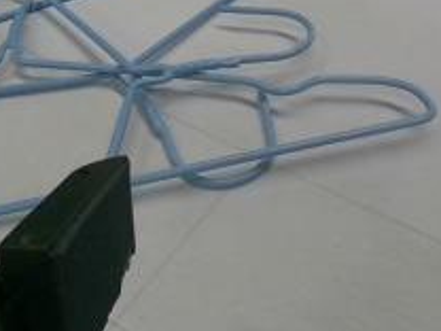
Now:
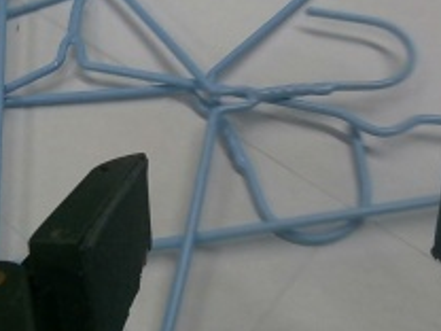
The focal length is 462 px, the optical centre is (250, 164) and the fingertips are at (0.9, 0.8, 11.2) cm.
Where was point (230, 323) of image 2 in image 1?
[141, 258]
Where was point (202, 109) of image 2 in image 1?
[124, 89]
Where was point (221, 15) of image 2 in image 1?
[148, 19]
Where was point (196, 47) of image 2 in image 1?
[123, 44]
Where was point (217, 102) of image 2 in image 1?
[137, 80]
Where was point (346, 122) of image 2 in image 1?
[253, 88]
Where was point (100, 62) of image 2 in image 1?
[35, 59]
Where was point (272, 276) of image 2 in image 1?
[183, 218]
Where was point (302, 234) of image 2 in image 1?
[211, 179]
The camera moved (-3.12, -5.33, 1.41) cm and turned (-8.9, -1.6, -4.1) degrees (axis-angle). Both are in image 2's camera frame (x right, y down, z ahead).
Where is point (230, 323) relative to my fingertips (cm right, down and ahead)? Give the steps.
Same point in image 1: (141, 258)
Lens distortion: small
With the camera's turn undone = (141, 258) rotated by (8.9, 1.6, 4.1) degrees = (153, 177)
Parallax in y = 177 - 323 = -146 px
Pixels from centre = 177 - 164 = 13 px
Depth = (focal length * move down - pixels from centre * move ahead) / parallax = (462 * (-5.33) - 13 * 1.41) / (-146) = (-2462.46 - 18.33) / (-146) = -2480.79 / (-146) = 17.0 cm
Right of the camera = (x - centre x) * depth / focal length = (230 - 250) * 17.0 / 462 = -0.7 cm
Down from the camera = (y - centre y) * depth / focal length = (323 - 164) * 17.0 / 462 = 5.9 cm
Offset = (right, down, depth) - fingertips = (-0.7, 5.9, 17.0) - (0.9, 0.8, 11.2) = (-1.6, 5.1, 5.8) cm
Between the fingers? no
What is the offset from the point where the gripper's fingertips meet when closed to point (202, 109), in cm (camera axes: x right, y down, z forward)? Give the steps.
Same point in image 1: (124, 89)
Lens distortion: small
With the camera's turn undone = (124, 89) rotated by (8.9, 1.6, 4.1) degrees = (142, 5)
Parallax in y = 5 - 109 = -104 px
Pixels from centre = 5 - 164 = -159 px
Depth = (focal length * move down - pixels from centre * move ahead) / parallax = (462 * (-5.33) - (-159) * 1.41) / (-104) = (-2462.46 - (-224.19)) / (-104) = -2238.27 / (-104) = 21.5 cm
Right of the camera = (x - centre x) * depth / focal length = (202 - 250) * 21.5 / 462 = -2.2 cm
Down from the camera = (y - centre y) * depth / focal length = (109 - 164) * 21.5 / 462 = -2.6 cm
Offset = (right, down, depth) - fingertips = (-2.2, -2.6, 21.5) - (0.9, 0.8, 11.2) = (-3.1, -3.4, 10.3) cm
Between the fingers? no
